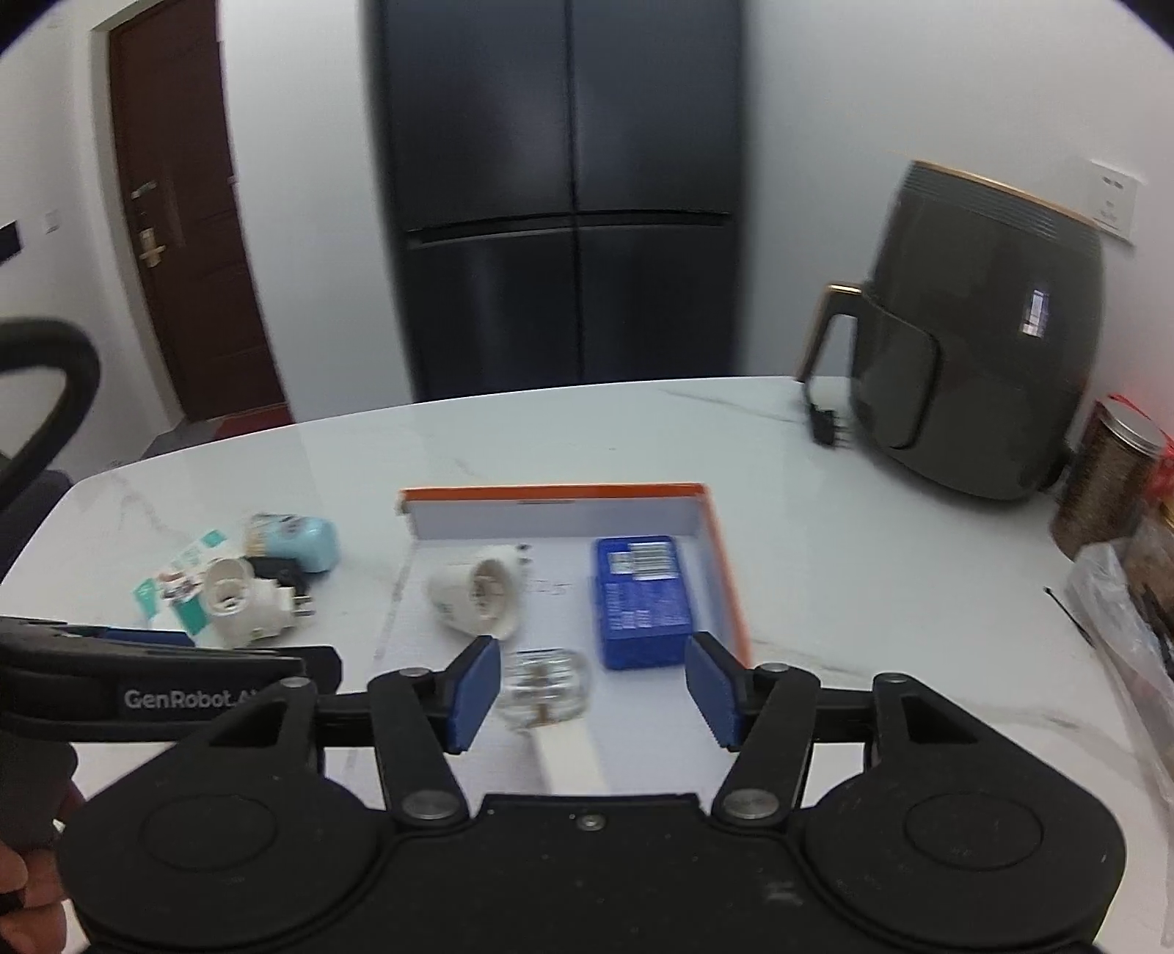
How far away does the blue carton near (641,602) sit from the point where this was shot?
0.330 m.
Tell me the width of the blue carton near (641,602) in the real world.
0.058 m.
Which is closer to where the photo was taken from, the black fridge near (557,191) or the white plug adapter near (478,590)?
The white plug adapter.
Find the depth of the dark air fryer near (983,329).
0.350 m.
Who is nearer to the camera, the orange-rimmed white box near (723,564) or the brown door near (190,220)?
The orange-rimmed white box.
